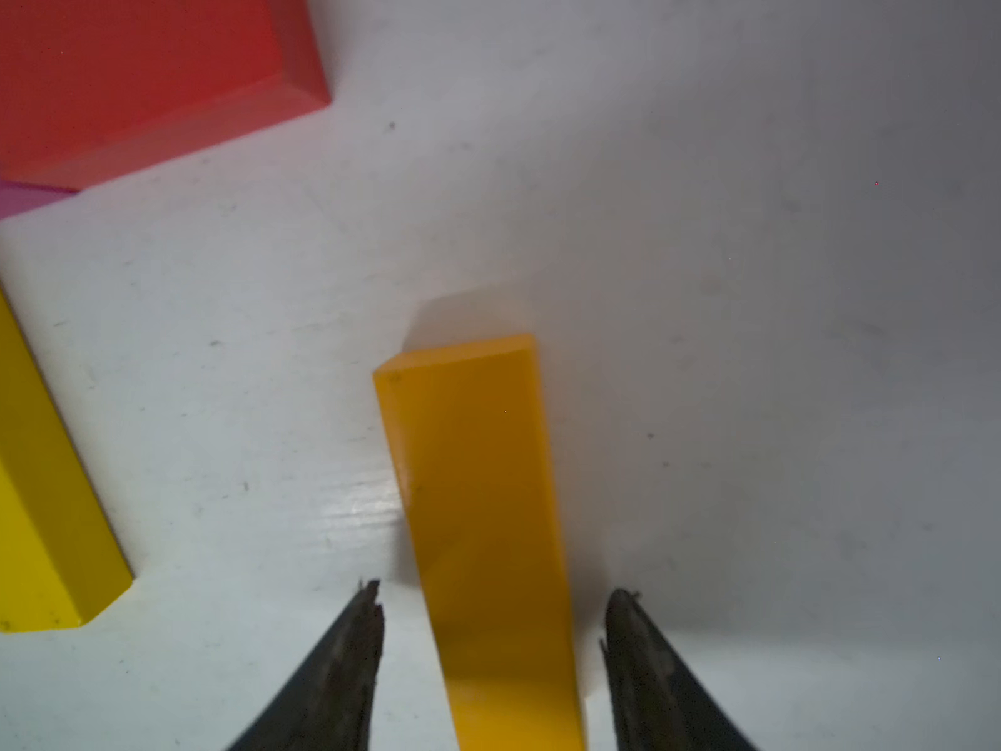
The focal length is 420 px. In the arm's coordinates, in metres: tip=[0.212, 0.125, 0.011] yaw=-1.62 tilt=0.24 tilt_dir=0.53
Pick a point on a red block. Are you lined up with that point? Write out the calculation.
Red block: pixel (103, 87)
Spot straight below the gripper: (503, 618)
Offset right in the image ≈ -0.067 m
Offset up in the image ≈ 0.098 m
Image right, in the arm's axes = (cos(yaw), sin(yaw)) = (cos(-1.62), sin(-1.62)) = (-0.049, -0.999)
Image up, in the arm's axes = (-sin(yaw), cos(yaw)) = (0.999, -0.049)
Move = offset right × image right + offset up × image up = -0.067 × (-0.049, -0.999) + 0.098 × (0.999, -0.049) = (0.101, 0.062) m
Goal = tip + move = (0.212, 0.125) + (0.101, 0.062) = (0.313, 0.187) m
Length of the move = √(0.101² + 0.062²) = 0.119 m
Lined up (within 0.02 m)? 0.119 ≥ 0.02, so no
